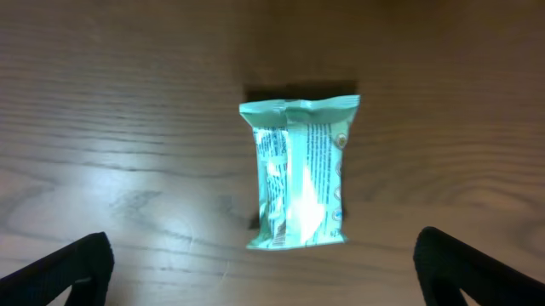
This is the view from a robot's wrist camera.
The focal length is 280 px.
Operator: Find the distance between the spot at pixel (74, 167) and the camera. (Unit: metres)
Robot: Somewhere near 0.203 m.
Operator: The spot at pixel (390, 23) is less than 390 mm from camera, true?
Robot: Yes
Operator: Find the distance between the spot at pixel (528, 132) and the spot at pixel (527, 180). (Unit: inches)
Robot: Around 2.1 in.
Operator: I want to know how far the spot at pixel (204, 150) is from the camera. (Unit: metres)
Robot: Around 0.214 m.
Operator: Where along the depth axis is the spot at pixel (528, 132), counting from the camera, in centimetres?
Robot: Maybe 25.3 cm.
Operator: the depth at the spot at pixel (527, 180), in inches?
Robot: 10.7 in from the camera.
